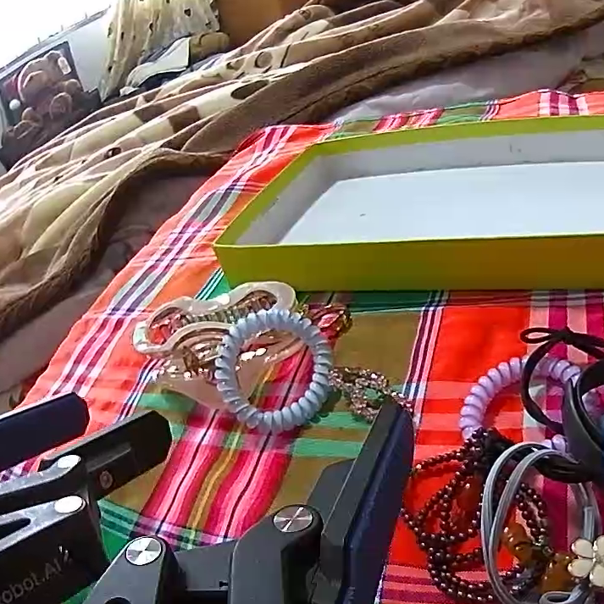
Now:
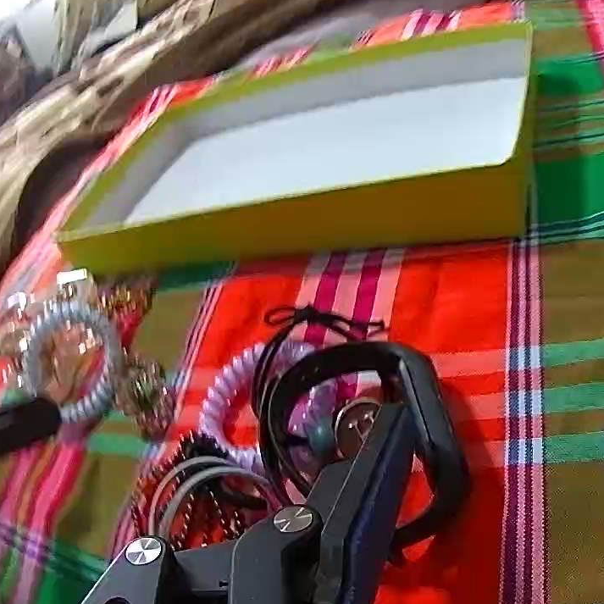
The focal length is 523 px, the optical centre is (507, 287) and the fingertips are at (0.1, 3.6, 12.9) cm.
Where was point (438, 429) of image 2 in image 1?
out of view
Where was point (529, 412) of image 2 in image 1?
out of view
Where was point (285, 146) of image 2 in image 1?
[456, 196]
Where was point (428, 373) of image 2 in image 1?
out of view
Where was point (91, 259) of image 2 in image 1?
[250, 273]
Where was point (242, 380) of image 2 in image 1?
[498, 389]
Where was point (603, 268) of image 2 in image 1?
out of view
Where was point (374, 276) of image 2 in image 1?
[599, 310]
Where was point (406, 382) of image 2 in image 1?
out of view
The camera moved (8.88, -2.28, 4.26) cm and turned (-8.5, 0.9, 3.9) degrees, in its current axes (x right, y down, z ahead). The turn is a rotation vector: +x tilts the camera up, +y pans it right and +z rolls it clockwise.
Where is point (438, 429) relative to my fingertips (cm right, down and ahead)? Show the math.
In image 1: out of view, so can't triangulate
Estimated depth: about 13.0 cm
Right of the camera = (x - centre x) * depth / focal length = (438 - 507) * 13.0 / 523 = -1.7 cm
Down from the camera = (y - centre y) * depth / focal length = (429 - 287) * 13.0 / 523 = 3.5 cm
From the fingertips = (right, down, depth) - fingertips = (-1.7, 3.5, 13.0) - (0.1, 3.6, 12.9) = (-1.8, -0.1, 0.1) cm
Between the fingers? yes
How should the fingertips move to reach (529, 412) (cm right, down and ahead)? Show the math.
In image 1: out of view, so can't triangulate
Estimated depth: about 14.7 cm
Right of the camera = (x - centre x) * depth / focal length = (529 - 507) * 14.7 / 523 = 0.6 cm
Down from the camera = (y - centre y) * depth / focal length = (412 - 287) * 14.7 / 523 = 3.5 cm
From the fingertips = (right, down, depth) - fingertips = (0.6, 3.5, 14.7) - (0.1, 3.6, 12.9) = (0.5, -0.1, 1.8) cm
Between the fingers? no
